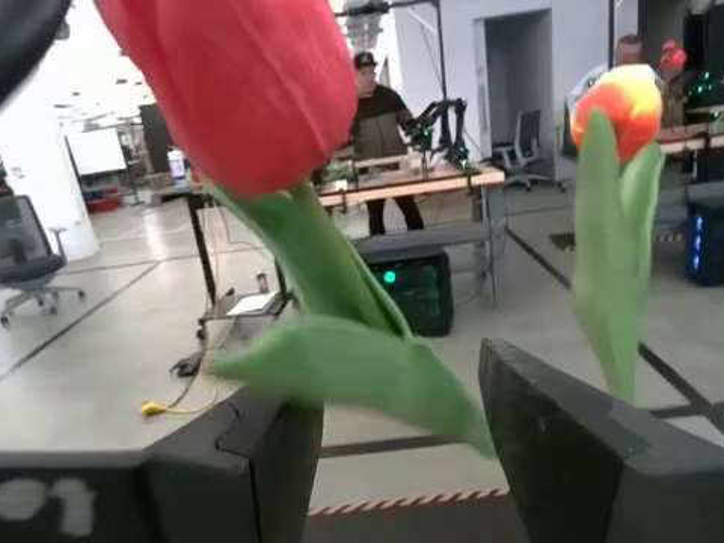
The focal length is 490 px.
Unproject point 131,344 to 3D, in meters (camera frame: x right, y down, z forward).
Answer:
(-1.530, 0.487, 3.231)

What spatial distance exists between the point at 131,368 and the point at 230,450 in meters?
3.199

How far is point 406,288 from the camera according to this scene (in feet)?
9.078

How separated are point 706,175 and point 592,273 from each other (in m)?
3.499

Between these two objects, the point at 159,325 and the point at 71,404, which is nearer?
the point at 71,404

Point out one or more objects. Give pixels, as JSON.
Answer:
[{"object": "leaf", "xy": [359, 377]}]

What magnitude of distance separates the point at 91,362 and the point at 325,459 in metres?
1.936

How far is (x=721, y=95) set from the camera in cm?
300.6

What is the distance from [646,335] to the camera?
248.2 centimetres

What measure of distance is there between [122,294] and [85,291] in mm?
513

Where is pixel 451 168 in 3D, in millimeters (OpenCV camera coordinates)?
(533, -614, 2913)

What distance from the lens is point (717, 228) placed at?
9.123 ft

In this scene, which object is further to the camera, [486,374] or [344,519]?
[344,519]

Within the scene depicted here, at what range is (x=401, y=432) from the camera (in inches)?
80.39

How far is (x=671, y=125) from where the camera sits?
9.761ft

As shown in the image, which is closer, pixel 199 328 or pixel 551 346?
pixel 551 346

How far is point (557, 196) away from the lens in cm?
549.6

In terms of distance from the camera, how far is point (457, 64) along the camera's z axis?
4.976 m
